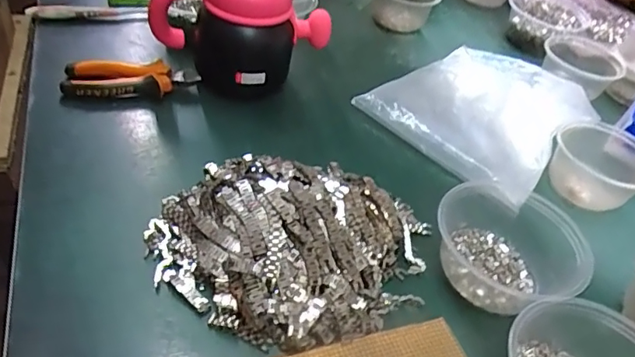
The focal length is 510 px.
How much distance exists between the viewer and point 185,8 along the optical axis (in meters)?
0.68

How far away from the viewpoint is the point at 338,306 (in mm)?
407

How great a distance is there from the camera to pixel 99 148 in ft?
1.73

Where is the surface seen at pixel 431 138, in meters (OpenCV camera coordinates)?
(0.138, -0.048, 0.619)

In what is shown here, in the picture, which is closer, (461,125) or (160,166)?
(160,166)

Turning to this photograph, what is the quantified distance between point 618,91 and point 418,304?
1.784 feet

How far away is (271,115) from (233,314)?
0.30 m

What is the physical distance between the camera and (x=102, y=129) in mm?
553

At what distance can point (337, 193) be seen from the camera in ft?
1.50

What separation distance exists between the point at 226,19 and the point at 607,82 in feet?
1.79

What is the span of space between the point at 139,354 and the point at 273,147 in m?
0.32

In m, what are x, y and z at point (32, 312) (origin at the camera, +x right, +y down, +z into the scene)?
(-0.219, 0.103, 0.386)

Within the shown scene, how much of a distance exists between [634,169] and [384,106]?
0.34 metres

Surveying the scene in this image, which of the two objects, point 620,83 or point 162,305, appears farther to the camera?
point 620,83

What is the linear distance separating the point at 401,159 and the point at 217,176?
23.7 centimetres

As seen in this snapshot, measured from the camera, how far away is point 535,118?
656 millimetres

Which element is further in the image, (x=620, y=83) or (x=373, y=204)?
(x=620, y=83)

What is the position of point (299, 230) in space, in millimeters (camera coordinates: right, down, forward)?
(-15, 43, 418)

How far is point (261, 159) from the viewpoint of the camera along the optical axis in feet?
1.59

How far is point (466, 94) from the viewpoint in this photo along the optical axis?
679mm

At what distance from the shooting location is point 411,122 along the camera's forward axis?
624 millimetres

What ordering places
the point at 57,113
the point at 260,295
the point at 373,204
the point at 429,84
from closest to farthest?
the point at 260,295 < the point at 373,204 < the point at 57,113 < the point at 429,84

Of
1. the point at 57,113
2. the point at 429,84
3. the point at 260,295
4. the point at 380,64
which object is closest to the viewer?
the point at 260,295
